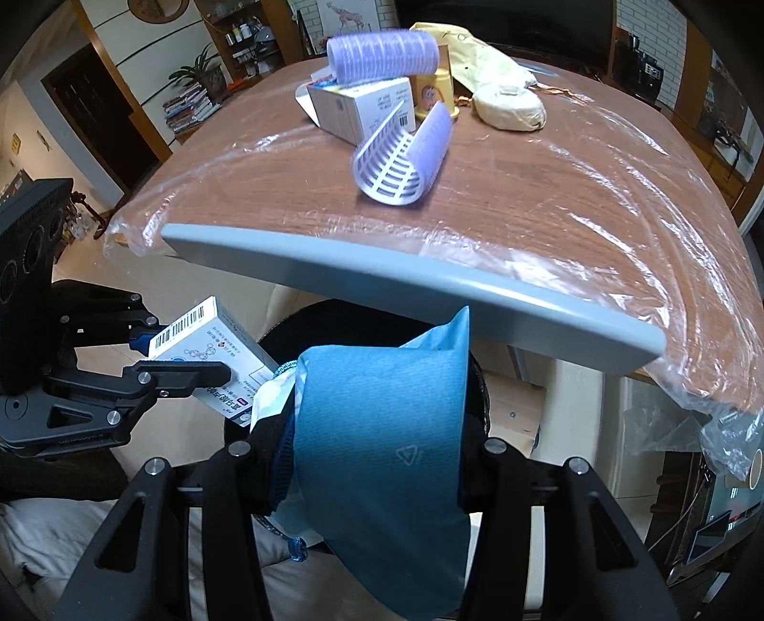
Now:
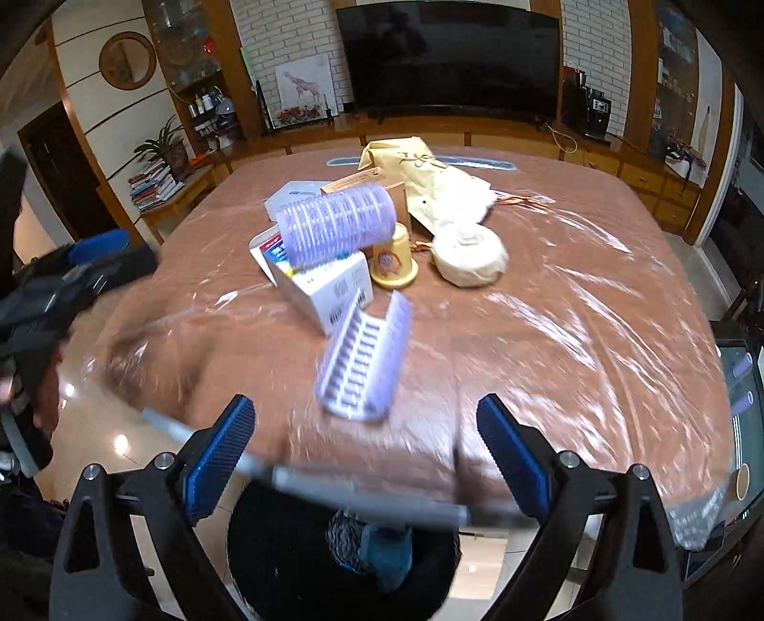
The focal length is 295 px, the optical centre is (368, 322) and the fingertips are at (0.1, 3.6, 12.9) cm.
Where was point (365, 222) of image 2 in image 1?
[410, 50]
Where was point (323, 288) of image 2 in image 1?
[368, 96]
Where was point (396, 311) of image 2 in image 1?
[437, 112]
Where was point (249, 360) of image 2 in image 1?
[284, 177]
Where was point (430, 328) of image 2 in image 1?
[470, 150]
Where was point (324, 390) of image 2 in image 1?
[361, 171]
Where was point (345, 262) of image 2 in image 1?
[390, 82]
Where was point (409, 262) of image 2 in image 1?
[452, 104]
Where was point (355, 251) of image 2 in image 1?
[400, 76]
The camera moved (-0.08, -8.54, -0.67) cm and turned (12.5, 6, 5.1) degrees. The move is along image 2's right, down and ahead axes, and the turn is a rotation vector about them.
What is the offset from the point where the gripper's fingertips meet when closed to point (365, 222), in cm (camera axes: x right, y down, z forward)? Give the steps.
Same point in image 1: (410, 50)
Lens distortion: too large to triangulate
Depth by eye ≈ 17.2 cm
Right of the camera ≈ -0.2 cm
Down from the camera ≈ -6.1 cm
Offset = (right, down, depth) − fingertips = (-0.2, -6.1, 17.2) − (0.1, 3.6, 12.9) = (-0.3, -9.7, 4.3) cm
Between the fingers? no
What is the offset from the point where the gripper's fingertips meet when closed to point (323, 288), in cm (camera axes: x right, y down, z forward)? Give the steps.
Same point in image 1: (368, 96)
Lens distortion: too large to triangulate
Depth by eye ≈ 17.9 cm
Right of the camera = (x − centre x) × depth ÷ focal length = (323 − 368) × 17.9 ÷ 295 = -2.7 cm
Down from the camera = (y − centre y) × depth ÷ focal length = (288 − 322) × 17.9 ÷ 295 = -2.1 cm
Offset = (right, down, depth) − fingertips = (-2.7, -2.1, 17.9) − (0.1, 3.6, 12.9) = (-2.8, -5.7, 5.0) cm
Between the fingers? no
